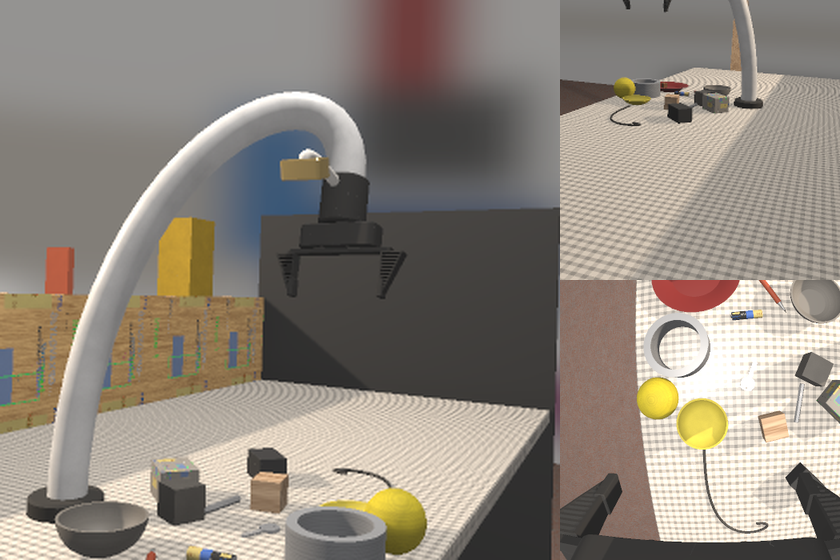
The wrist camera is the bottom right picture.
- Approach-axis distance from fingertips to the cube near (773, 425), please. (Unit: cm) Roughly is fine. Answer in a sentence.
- Measured along the approach axis, the fingertips are short of the cube near (773, 425) by 22 centimetres.
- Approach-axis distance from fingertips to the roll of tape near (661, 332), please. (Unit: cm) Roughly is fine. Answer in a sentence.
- Measured along the approach axis, the fingertips are short of the roll of tape near (661, 332) by 27 centimetres.
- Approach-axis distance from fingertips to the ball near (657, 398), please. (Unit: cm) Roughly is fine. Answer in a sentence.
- Measured along the approach axis, the fingertips are short of the ball near (657, 398) by 21 centimetres.
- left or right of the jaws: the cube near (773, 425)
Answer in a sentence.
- Relative to the end effector, the cube near (773, 425) falls on the right.
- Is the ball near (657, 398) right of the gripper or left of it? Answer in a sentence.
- With respect to the fingers, the ball near (657, 398) is located on the left.
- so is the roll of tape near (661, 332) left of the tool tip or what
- Yes
